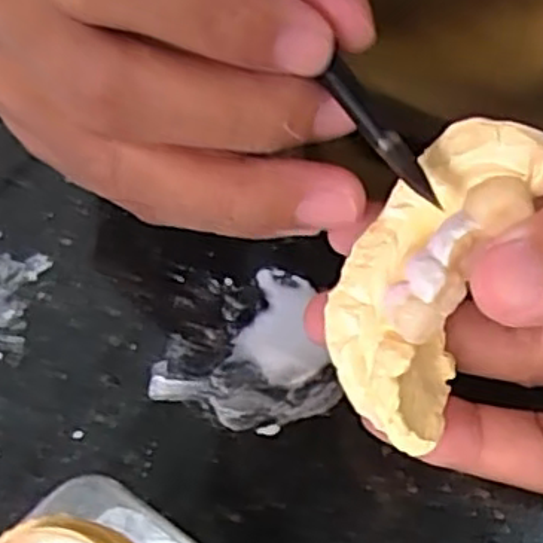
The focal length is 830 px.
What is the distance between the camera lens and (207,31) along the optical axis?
146mm

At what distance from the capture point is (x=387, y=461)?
0.638 ft

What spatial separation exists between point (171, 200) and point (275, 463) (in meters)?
0.070

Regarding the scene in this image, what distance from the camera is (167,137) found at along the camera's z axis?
15.6 cm

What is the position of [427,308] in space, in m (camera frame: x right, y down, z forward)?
(0.029, 0.007, 0.150)

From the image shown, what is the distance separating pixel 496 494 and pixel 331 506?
0.124ft

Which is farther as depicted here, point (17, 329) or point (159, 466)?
point (17, 329)

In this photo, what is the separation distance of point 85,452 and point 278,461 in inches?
1.82

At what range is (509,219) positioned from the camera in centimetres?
14.9

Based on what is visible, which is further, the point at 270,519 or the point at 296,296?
the point at 296,296

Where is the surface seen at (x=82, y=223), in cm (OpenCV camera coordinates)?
(-5.1, -1.3, 23.3)

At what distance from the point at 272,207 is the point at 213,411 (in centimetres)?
6.5

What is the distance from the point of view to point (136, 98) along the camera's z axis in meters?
0.150

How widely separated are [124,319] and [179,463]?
0.134 feet

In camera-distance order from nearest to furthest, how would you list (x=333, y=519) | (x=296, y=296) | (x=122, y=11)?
1. (x=122, y=11)
2. (x=333, y=519)
3. (x=296, y=296)

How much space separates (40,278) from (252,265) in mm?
56

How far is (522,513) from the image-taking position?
18.5cm

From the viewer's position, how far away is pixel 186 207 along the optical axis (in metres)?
0.165

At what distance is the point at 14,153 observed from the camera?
0.816 feet

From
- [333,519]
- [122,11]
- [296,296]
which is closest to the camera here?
[122,11]

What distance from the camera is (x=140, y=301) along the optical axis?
0.220 metres

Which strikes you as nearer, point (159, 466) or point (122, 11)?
point (122, 11)

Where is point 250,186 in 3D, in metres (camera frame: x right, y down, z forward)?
(-0.004, -0.017, 0.162)
